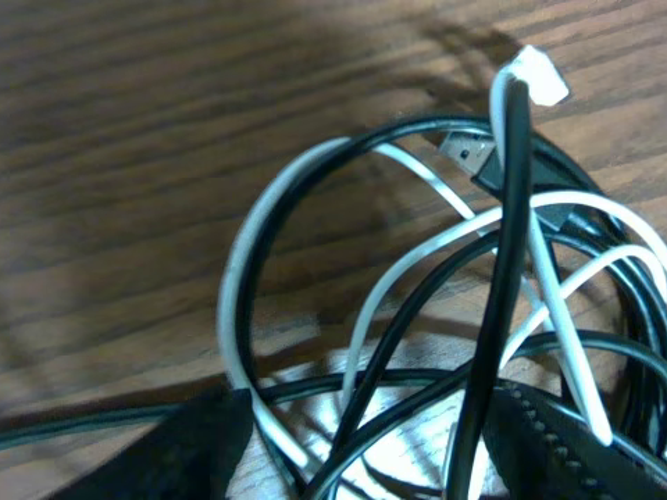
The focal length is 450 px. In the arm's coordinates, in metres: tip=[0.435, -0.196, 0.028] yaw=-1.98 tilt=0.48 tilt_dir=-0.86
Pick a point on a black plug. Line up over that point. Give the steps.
Black plug: at (471, 147)
Going straight down, the gripper lands at: (345, 376)
Error right in the image ≈ 0.037 m
Error up in the image ≈ 0.063 m
Image right, in the arm's axes = (cos(yaw), sin(yaw)) = (cos(-1.98), sin(-1.98)) = (-0.398, -0.917)
Image up, in the arm's axes = (-sin(yaw), cos(yaw)) = (0.917, -0.398)
Move = error right × image right + error up × image up = 0.037 × (-0.398, -0.917) + 0.063 × (0.917, -0.398) = (0.043, -0.059) m
New position = tip + move = (0.435, -0.196) + (0.043, -0.059) = (0.478, -0.255) m
Distance to move = √(0.043² + (-0.059)²) = 0.073 m
Lined up before moving (within 0.02 m)? 0.073 ≥ 0.02, so no
